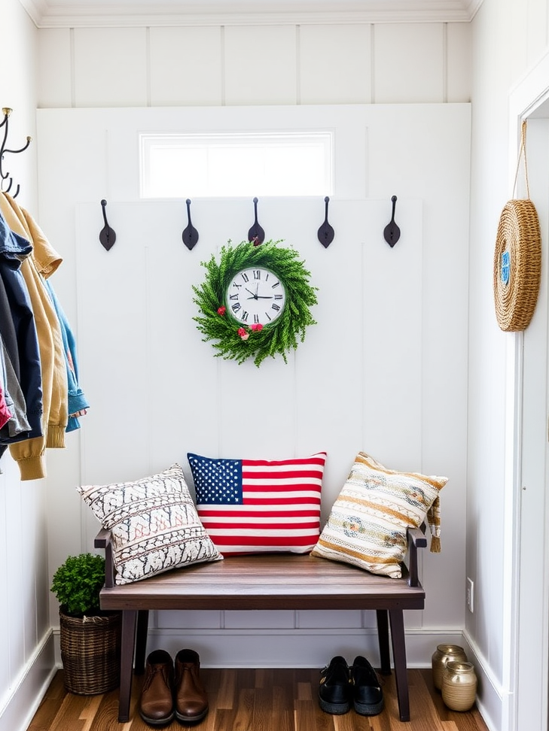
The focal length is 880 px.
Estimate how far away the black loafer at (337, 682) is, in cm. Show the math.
Opposite edges: (337, 656), (337, 715)
True size: about 22.1 cm
Size in pixels = 715 - 656 = 59 px
Depth = focal length * true size / size in pixels = 880 * 22.1 / 59 = 329.6 cm
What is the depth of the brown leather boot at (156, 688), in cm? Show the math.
Opposite edges: (157, 650), (156, 727)
True size: about 28.5 cm
Size in pixels = sqrt((157 - 156)^2 + (727 - 650)^2) = 77 px
Depth = focal length * true size / size in pixels = 880 * 28.5 / 77 = 325.7 cm
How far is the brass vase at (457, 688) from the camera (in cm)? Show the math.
Opposite edges: (459, 660), (459, 712)
True size: about 19.2 cm
Size in pixels = 712 - 660 = 52 px
Depth = focal length * true size / size in pixels = 880 * 19.2 / 52 = 324.9 cm
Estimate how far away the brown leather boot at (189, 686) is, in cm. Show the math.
Opposite edges: (189, 649), (192, 724)
True size: about 28.1 cm
Size in pixels = sqrt((192 - 189)^2 + (724 - 649)^2) = 75 px
Depth = focal length * true size / size in pixels = 880 * 28.1 / 75 = 329.7 cm
